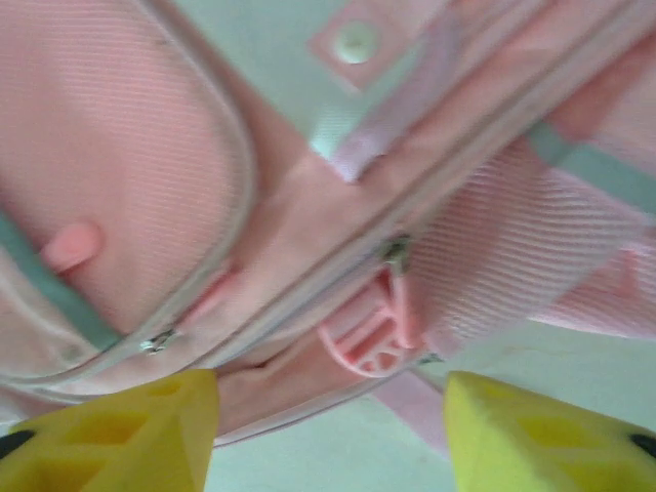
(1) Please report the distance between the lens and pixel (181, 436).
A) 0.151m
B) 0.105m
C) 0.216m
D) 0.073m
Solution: D)
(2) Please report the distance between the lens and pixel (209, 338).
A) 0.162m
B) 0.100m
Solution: A)
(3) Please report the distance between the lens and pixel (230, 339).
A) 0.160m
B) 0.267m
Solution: A)
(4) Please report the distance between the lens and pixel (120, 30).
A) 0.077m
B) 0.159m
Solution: B)
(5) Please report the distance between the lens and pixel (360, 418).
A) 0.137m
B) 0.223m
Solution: B)
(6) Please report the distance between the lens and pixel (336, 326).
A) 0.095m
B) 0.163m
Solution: B)
